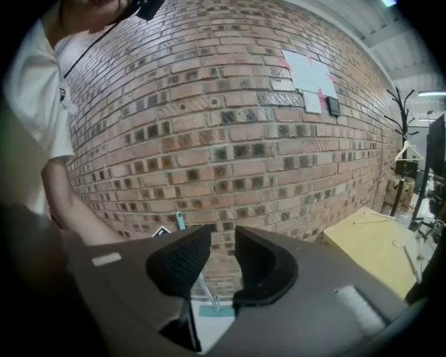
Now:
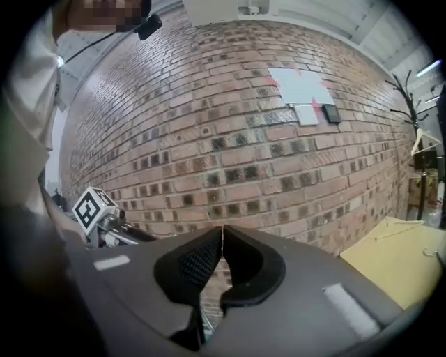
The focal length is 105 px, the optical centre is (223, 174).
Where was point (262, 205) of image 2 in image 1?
[265, 181]
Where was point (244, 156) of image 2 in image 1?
[253, 133]
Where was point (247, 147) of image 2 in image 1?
[256, 124]
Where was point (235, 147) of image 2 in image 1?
[245, 123]
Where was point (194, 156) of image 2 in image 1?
[201, 128]
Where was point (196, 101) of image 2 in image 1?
[204, 68]
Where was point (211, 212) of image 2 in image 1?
[217, 187]
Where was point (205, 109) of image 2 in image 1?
[215, 78]
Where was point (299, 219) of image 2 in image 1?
[294, 196]
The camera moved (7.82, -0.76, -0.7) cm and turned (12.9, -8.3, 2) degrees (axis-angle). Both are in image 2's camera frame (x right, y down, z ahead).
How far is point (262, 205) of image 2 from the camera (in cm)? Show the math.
In image 1: (265, 181)
Lens distortion: small
Without the rotation = (265, 181) rotated by (-12.9, 8.3, -2) degrees = (287, 205)
Shift in x = 287 - 262 = 25 px
Pixels from centre = 287 - 223 = 64 px
Depth = (focal length · move right - pixels from centre · move ahead) / shift = (105 · 7.82 - 64 · (-0.7)) / 25 = (821.1 - (-44.8)) / 25 = 865.9 / 25 = 34.6 cm
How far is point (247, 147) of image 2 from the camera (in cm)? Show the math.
In image 1: (256, 124)
Lens distortion: too large to triangulate
Estimated depth ≈ 35.4 cm
